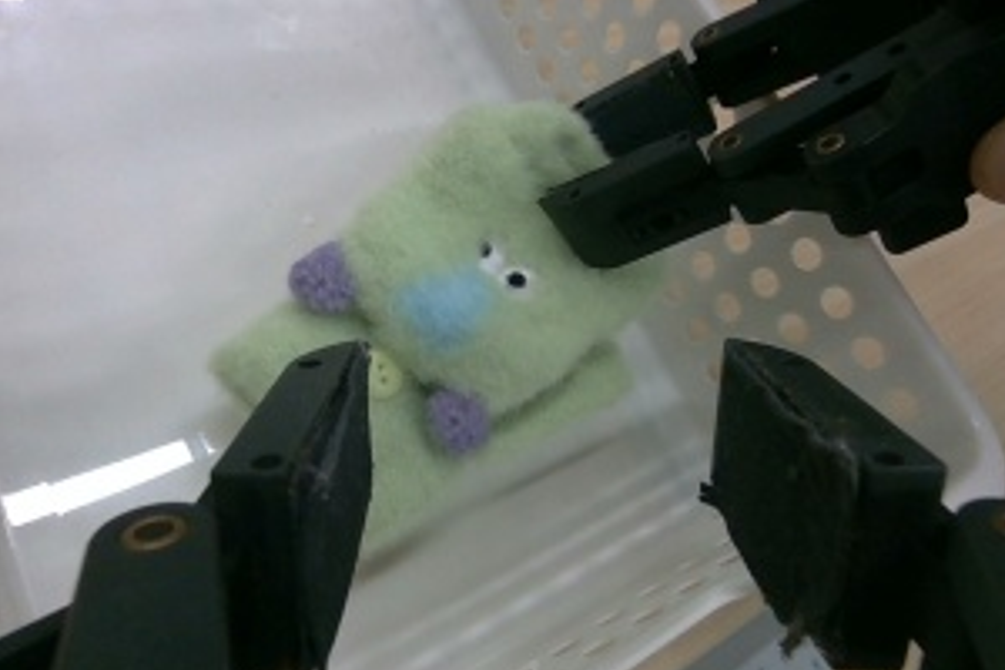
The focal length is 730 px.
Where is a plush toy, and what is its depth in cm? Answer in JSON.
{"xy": [450, 283], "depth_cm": 17.4}
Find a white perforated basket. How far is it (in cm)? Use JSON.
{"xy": [95, 118], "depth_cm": 21.0}
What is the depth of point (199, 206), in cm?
21.2
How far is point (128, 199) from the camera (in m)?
0.205
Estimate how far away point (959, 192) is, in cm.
12.8
